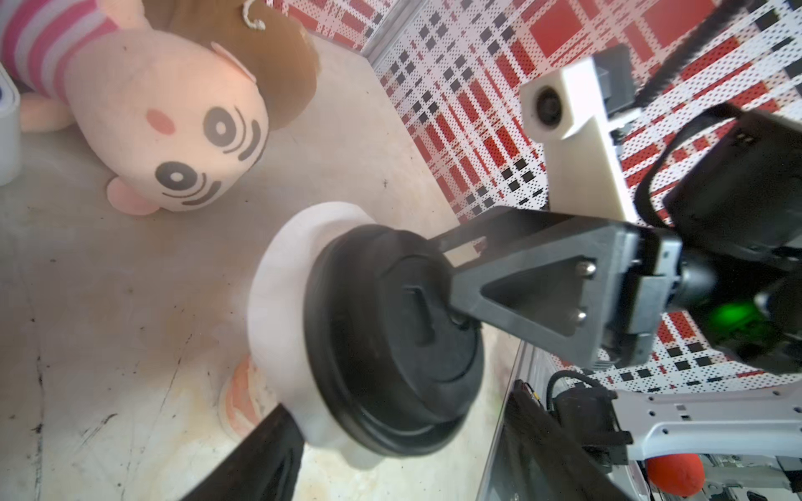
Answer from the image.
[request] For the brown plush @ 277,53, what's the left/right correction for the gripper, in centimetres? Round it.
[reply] Something like 12 centimetres left.
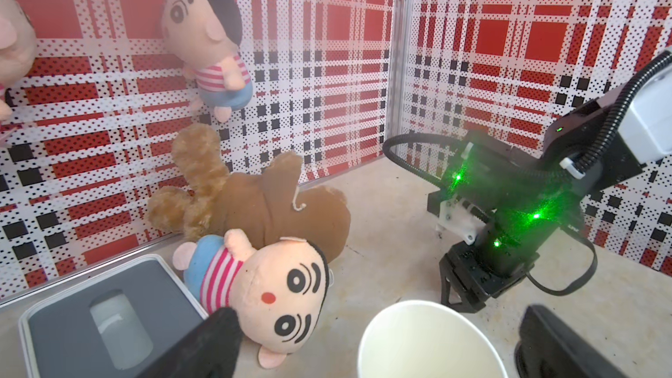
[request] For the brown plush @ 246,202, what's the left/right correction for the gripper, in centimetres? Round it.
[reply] Something like 18 centimetres left.
